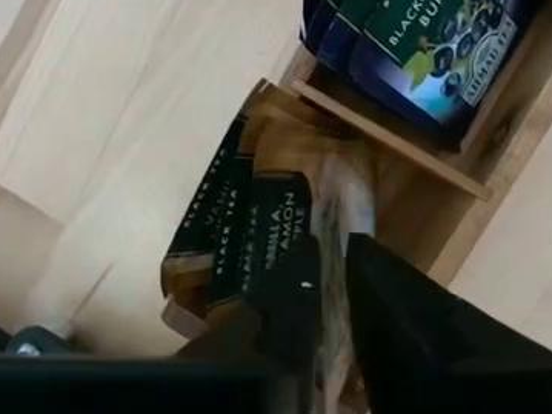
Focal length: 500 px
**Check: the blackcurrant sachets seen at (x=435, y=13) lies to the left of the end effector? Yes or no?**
No.

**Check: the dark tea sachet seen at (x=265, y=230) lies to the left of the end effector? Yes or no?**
Yes.

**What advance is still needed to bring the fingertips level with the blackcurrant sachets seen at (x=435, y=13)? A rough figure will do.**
6 cm.

